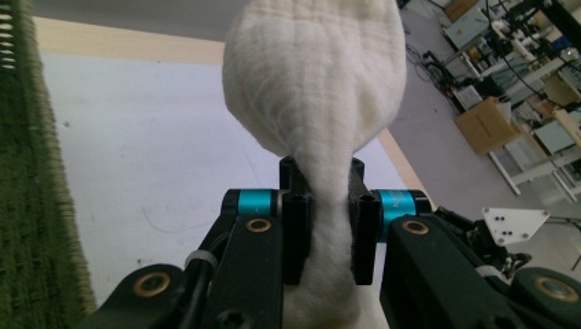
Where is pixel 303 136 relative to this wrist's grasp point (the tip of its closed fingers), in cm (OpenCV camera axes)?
(-0.6, -1.6, -2.3)

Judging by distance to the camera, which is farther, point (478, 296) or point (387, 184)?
point (387, 184)

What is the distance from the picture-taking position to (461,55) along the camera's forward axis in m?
3.927

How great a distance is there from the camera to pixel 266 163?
0.415 meters

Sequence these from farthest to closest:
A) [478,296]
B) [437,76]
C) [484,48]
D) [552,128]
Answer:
[484,48]
[552,128]
[437,76]
[478,296]

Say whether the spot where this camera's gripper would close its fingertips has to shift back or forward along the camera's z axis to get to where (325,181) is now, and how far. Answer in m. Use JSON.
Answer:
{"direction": "back", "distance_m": 0.026}

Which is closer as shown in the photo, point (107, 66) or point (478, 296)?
point (478, 296)

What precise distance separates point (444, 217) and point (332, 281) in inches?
17.28

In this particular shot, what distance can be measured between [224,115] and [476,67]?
14.661 feet

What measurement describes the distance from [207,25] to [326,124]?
5.345 ft

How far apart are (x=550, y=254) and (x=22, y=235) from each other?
3.459 metres

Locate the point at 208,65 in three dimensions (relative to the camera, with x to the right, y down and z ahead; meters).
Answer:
(-0.123, -0.150, 0.447)

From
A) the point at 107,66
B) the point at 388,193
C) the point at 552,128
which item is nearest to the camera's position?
the point at 388,193

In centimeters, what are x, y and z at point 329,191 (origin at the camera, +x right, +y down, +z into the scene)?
(1.1, 0.8, 8.7)

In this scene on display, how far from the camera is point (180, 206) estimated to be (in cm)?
31.6

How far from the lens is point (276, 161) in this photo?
430mm

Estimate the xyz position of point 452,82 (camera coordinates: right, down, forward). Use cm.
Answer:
(176.9, -89.1, 322.5)

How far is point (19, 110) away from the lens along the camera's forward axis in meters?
0.268

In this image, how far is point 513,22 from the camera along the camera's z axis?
326.2 cm

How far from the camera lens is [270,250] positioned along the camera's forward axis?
0.062 metres

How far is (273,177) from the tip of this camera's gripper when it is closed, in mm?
298

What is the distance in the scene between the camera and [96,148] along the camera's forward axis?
0.297 meters

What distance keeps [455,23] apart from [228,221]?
5.084m

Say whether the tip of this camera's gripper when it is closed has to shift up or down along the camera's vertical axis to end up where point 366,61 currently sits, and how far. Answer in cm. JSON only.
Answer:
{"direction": "up", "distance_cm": 4.2}

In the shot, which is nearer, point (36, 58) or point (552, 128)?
point (36, 58)

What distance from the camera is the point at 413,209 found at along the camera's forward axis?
8.1 centimetres

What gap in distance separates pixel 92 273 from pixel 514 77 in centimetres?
393.7
